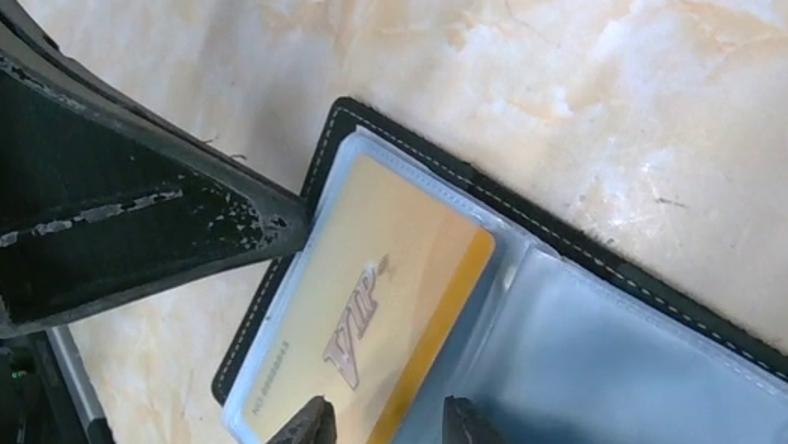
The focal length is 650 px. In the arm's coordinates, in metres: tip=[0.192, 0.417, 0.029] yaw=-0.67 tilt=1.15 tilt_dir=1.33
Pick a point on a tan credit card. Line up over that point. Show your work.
Tan credit card: pixel (397, 258)
Going straight down, the gripper lands at: (410, 408)
Gap right in the picture ≈ -0.003 m
Gap up in the picture ≈ 0.036 m
Picture right, in the arm's axes = (cos(yaw), sin(yaw)) = (cos(-0.67), sin(-0.67)) = (0.784, -0.621)
Picture up, in the arm's axes = (-sin(yaw), cos(yaw)) = (0.621, 0.784)
Move = gap right × picture right + gap up × picture up = -0.003 × (0.784, -0.621) + 0.036 × (0.621, 0.784) = (0.020, 0.030) m
Goal = tip + move = (0.192, 0.417) + (0.020, 0.030) = (0.212, 0.447) m
Length of the move = √(0.020² + 0.030²) = 0.036 m
Lined up to begin with (within 0.02 m)? 0.036 ≥ 0.02, so no
